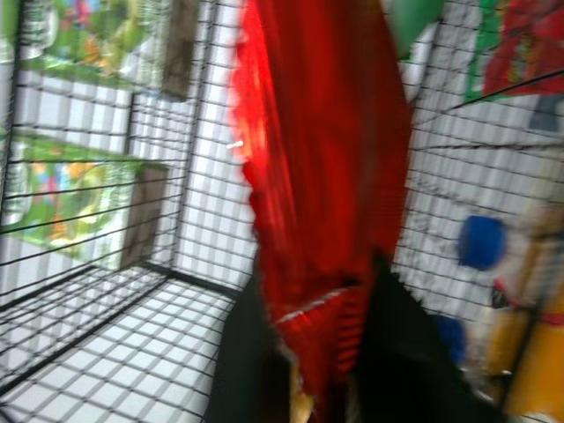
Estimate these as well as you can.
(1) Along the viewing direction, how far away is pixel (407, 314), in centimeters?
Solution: About 6.7 centimeters
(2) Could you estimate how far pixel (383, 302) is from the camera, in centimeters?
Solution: About 6.8 centimeters
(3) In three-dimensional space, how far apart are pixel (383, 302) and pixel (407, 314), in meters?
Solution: About 0.005 meters
